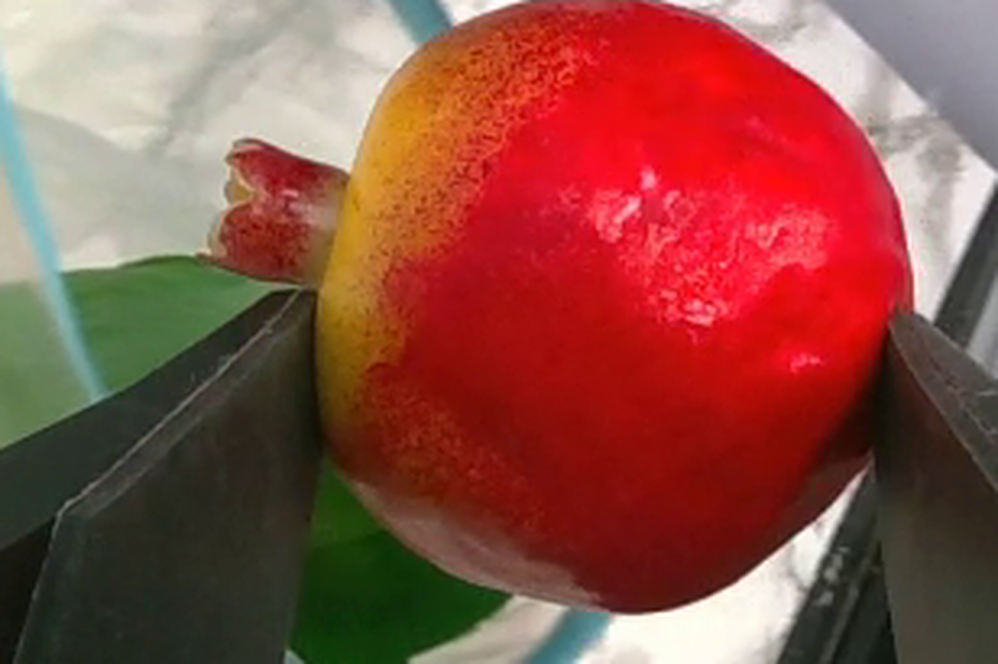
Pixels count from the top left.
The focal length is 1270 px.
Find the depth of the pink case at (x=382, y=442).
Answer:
not in frame
